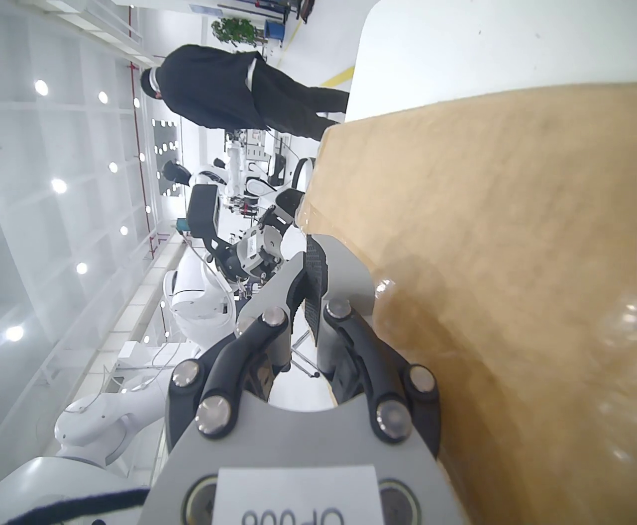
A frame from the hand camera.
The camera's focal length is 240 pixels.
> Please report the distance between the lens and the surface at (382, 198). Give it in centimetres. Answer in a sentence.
The surface at (382, 198) has a depth from the camera of 14.8 cm.
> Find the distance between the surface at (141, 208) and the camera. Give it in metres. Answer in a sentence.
The range from the camera to the surface at (141, 208) is 6.286 m.
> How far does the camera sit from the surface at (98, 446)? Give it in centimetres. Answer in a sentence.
Looking through the camera, the surface at (98, 446) is about 41.2 cm away.
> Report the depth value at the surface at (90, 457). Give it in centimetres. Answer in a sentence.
The surface at (90, 457) appears at a camera distance of 38.8 cm.
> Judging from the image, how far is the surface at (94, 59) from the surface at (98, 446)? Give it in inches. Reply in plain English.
Straight-line distance, the surface at (94, 59) to the surface at (98, 446): 270.7 in.
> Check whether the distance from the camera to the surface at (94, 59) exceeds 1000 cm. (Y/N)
N
